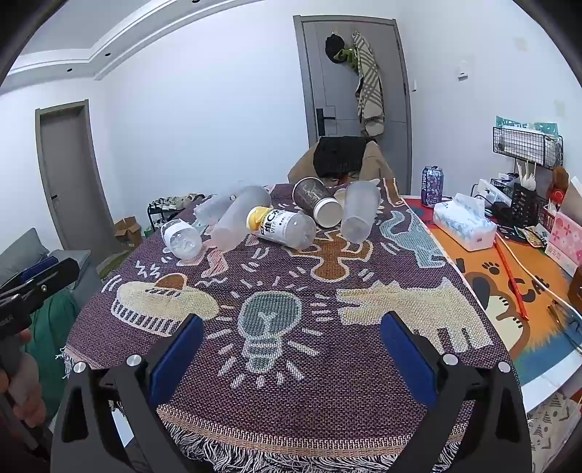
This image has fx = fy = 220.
Prompt: 3 centimetres wide hole, the frosted plastic cup near (362,196) pass or not
Reply YES or NO.
Response: NO.

Prompt: Nearer to camera: the tissue pack near (459,217), or the purple can?
Response: The tissue pack.

Prompt: How far does the camera sit from the dark paper cup near (312,196)?
Response: 47.2 centimetres.

Prompt: which one closer to camera, the woven blanket near (291,381) or the frosted plastic cup near (362,196)?
Response: The woven blanket.

